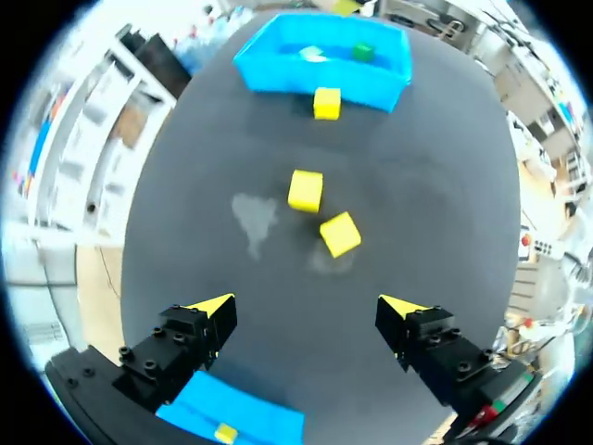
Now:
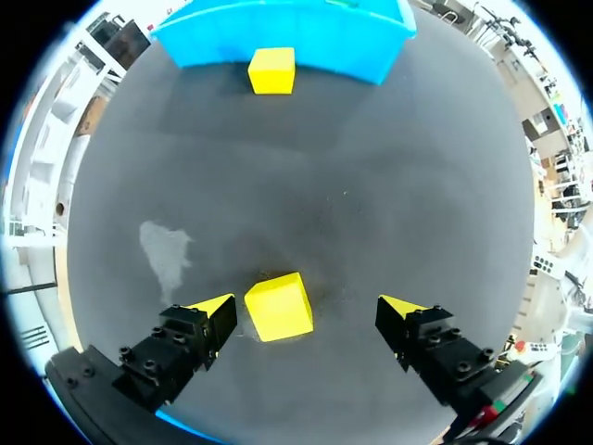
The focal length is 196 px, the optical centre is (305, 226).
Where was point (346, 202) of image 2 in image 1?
[374, 184]
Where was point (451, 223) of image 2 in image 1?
[441, 199]
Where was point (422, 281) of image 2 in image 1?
[424, 234]
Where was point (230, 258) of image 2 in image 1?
[305, 215]
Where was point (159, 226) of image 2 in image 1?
[249, 197]
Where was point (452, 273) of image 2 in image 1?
[445, 232]
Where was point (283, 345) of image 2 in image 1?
[336, 275]
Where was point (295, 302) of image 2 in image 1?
[350, 230]
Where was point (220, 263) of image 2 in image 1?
[297, 219]
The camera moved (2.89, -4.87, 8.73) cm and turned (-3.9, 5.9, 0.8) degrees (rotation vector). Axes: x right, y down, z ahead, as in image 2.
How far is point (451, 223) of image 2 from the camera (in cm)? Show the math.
In image 1: (441, 199)
Lens distortion: too large to triangulate
Depth ≈ 12.9 cm
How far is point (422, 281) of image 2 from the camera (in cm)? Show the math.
In image 1: (424, 234)
Lens distortion: too large to triangulate
Depth ≈ 12.7 cm
